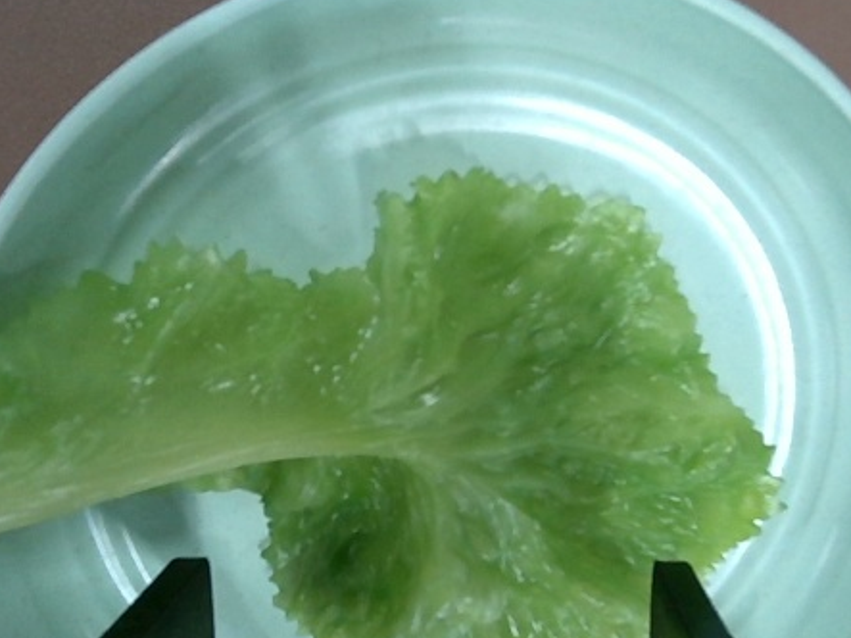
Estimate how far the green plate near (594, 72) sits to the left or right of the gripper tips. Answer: 3.2 centimeters right
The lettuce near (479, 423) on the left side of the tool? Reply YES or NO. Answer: NO
